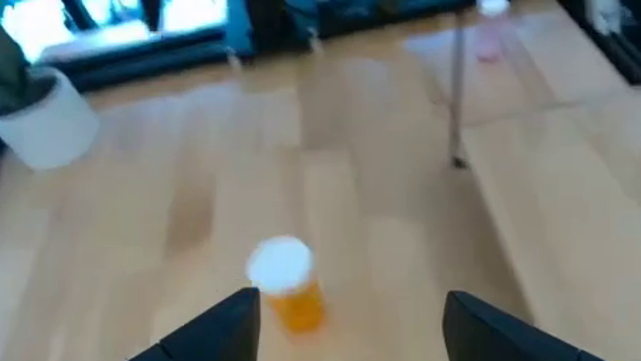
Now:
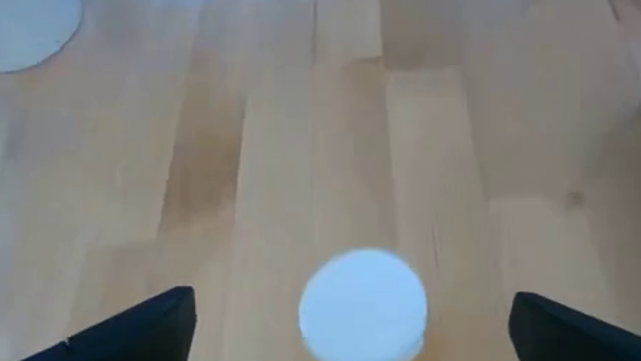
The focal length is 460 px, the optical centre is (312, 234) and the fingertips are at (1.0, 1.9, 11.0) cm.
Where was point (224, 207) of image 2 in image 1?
[202, 242]
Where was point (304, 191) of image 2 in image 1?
[255, 227]
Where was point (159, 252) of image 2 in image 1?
[162, 273]
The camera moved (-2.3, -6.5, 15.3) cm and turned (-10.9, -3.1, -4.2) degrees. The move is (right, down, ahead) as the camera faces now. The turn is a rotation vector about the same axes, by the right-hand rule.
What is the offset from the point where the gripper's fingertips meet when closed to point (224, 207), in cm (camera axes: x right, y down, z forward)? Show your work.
Match in image 1: (202, 242)
Lens distortion: small
Without the rotation = (202, 242) rotated by (10.9, 3.1, 4.2) degrees = (229, 147)
Shift in y = 147 - 207 = -60 px
Pixels from centre = 147 - 234 = -87 px
Depth = (focal length × move down - pixels from centre × move ahead) / shift = (460 × (-6.5) - (-87) × 15.3) / (-60) = (-2990 - (-1331.1)) / (-60) = -1658.9 / (-60) = 27.6 cm
Right of the camera = (x - centre x) × depth / focal length = (224 - 312) × 27.6 / 460 = -5.3 cm
Down from the camera = (y - centre y) × depth / focal length = (207 - 234) × 27.6 / 460 = -1.6 cm
Offset = (right, down, depth) - fingertips = (-5.3, -1.6, 27.6) - (1.0, 1.9, 11.0) = (-6.3, -3.5, 16.6) cm
If I closed now, would that point be between the fingertips? no
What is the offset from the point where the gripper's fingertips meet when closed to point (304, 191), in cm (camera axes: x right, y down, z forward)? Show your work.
Match in image 1: (255, 227)
Lens distortion: small
Without the rotation = (255, 227) rotated by (10.9, 3.1, 4.2) degrees = (283, 135)
Shift in y = 135 - 191 = -56 px
Pixels from centre = 135 - 234 = -99 px
Depth = (focal length × move down - pixels from centre × move ahead) / shift = (460 × (-6.5) - (-99) × 15.3) / (-56) = (-2990 - (-1514.7)) / (-56) = -1475.3 / (-56) = 26.3 cm
Right of the camera = (x - centre x) × depth / focal length = (304 - 312) × 26.3 / 460 = -0.5 cm
Down from the camera = (y - centre y) × depth / focal length = (191 - 234) × 26.3 / 460 = -2.5 cm
Offset = (right, down, depth) - fingertips = (-0.5, -2.5, 26.3) - (1.0, 1.9, 11.0) = (-1.5, -4.4, 15.3) cm
If I closed now, would that point be between the fingertips? no
